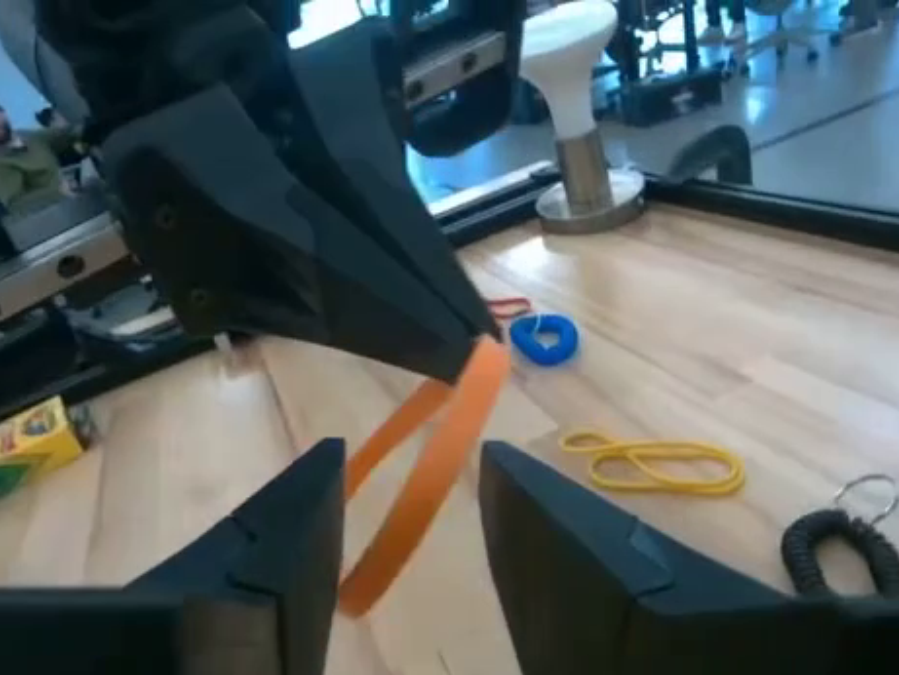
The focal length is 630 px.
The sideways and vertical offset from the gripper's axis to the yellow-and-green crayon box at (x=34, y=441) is 26 cm left and 17 cm down.
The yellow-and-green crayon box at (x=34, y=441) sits 45 cm from the gripper's fingertips.
